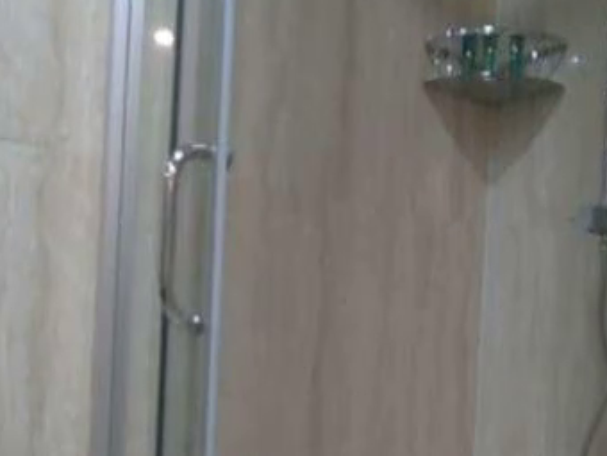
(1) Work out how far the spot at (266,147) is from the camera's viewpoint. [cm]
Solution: 113.8cm.
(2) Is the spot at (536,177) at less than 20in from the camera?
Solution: No.
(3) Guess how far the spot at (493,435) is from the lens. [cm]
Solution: 127.6cm.
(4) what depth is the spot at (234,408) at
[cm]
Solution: 110.8cm.
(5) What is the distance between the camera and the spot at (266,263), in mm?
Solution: 1134mm.
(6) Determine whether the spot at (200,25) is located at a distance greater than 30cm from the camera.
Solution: Yes.
